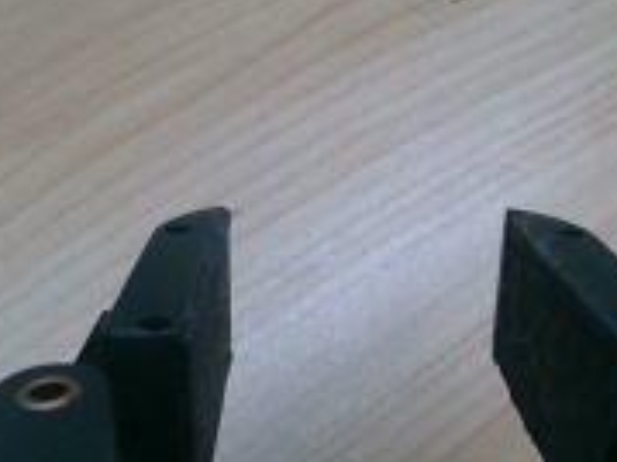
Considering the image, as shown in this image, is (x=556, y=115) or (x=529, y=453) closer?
(x=529, y=453)

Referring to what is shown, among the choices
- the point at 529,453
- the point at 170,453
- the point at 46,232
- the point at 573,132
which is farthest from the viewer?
the point at 573,132

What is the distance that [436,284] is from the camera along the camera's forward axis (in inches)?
6.59

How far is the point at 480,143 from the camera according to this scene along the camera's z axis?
191 mm

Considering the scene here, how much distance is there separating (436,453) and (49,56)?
14.5cm

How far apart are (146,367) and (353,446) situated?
0.266 feet

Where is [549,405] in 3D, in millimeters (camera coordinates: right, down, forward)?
(29, 21, 90)

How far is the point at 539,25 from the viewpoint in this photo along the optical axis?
0.217 metres

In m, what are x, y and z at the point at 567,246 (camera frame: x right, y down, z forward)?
(0.032, 0.002, 0.093)

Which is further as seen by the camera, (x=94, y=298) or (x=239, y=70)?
(x=239, y=70)

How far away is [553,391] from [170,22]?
0.164m

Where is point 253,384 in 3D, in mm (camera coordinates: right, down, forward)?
(-11, 31, 153)

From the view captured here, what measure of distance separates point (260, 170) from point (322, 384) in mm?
57

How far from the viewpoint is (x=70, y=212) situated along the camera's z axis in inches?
6.92

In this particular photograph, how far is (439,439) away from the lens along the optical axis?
148mm

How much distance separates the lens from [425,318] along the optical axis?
16.3 centimetres

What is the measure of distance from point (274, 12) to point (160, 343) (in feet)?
0.533

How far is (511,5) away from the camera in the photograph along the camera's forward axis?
0.729 feet

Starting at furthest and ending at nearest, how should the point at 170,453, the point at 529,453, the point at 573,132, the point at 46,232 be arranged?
the point at 573,132 > the point at 46,232 > the point at 529,453 > the point at 170,453

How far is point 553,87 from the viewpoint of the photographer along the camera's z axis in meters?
0.203

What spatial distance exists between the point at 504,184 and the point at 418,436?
6.8 centimetres

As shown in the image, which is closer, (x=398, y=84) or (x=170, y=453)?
(x=170, y=453)

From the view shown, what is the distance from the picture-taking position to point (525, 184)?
18.4cm
